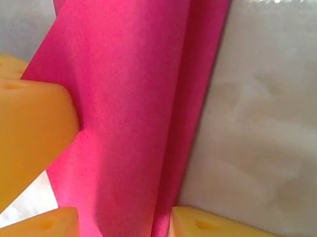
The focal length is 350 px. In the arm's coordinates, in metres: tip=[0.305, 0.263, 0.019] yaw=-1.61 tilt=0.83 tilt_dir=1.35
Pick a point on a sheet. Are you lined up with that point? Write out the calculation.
Sheet: pixel (141, 11)
Spot straight below the gripper: (128, 221)
Offset right in the image ≈ 0.008 m
Offset up in the image ≈ 0.056 m
Image right, in the arm's axes = (cos(yaw), sin(yaw)) = (cos(-1.61), sin(-1.61)) = (-0.039, -0.999)
Image up, in the arm's axes = (-sin(yaw), cos(yaw)) = (0.999, -0.039)
Move = offset right * image right + offset up * image up = 0.008 * (-0.039, -0.999) + 0.056 * (0.999, -0.039) = (0.056, -0.010) m
Goal = tip + move = (0.305, 0.263) + (0.056, -0.010) = (0.361, 0.253) m
Distance to move = sqrt(0.056^2 + (-0.010)^2) = 0.057 m
Lined up (within 0.02 m)? 0.057 >= 0.02, so no
